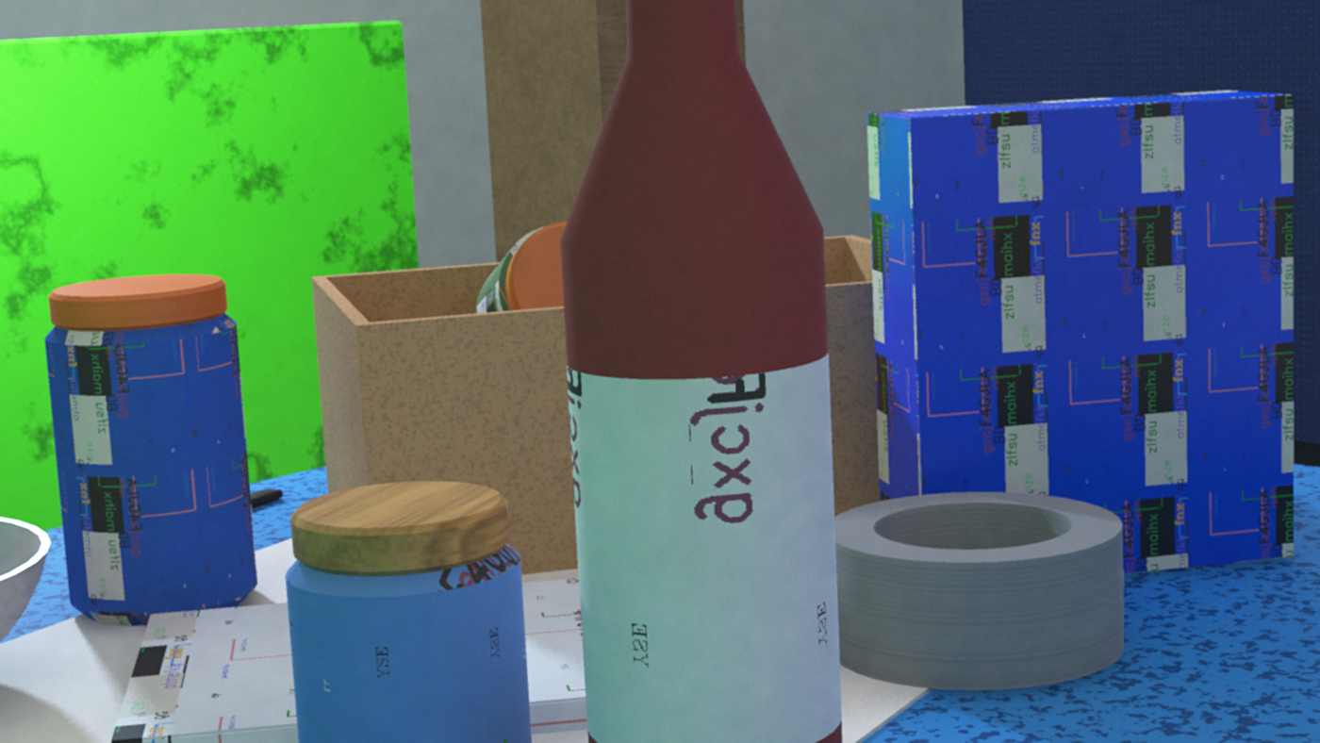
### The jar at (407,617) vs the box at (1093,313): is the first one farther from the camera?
No

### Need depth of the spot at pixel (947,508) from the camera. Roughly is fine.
Approx. 88 cm

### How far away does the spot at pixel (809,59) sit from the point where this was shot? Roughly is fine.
Approx. 541 cm

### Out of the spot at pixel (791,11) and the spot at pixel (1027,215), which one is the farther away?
The spot at pixel (791,11)

